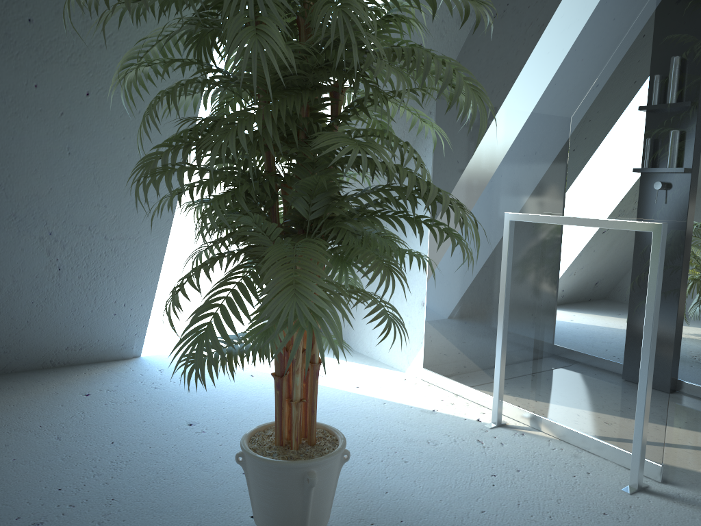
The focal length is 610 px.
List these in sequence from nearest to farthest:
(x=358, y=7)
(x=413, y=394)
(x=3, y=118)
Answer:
(x=358, y=7) < (x=3, y=118) < (x=413, y=394)

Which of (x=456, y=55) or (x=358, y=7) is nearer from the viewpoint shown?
(x=358, y=7)

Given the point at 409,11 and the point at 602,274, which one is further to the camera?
the point at 602,274

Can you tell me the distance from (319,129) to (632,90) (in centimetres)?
116

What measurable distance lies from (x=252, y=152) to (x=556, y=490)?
1.44 meters

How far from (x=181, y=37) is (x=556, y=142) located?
56.8 inches

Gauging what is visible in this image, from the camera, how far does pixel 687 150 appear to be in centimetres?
190

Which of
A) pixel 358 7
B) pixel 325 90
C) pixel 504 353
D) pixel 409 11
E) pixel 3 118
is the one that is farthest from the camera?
pixel 504 353

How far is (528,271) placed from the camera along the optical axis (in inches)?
96.0

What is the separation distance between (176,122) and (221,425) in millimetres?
1189

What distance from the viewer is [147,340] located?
347 centimetres

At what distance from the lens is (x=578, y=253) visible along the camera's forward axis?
2240 mm

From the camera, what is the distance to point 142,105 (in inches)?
88.1

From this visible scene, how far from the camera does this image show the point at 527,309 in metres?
2.45

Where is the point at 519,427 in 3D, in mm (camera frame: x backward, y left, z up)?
(-2447, -680, -664)

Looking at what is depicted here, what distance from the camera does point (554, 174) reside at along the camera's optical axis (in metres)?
2.31

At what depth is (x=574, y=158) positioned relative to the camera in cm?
224

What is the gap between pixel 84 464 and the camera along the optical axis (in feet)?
6.60

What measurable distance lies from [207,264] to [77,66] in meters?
0.96

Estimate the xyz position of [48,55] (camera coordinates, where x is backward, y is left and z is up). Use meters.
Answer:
(-1.97, 0.98, 0.68)

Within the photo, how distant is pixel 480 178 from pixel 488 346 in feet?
2.39

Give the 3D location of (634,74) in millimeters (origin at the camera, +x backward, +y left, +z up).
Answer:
(-2030, -949, 631)

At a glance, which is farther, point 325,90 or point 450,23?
point 450,23
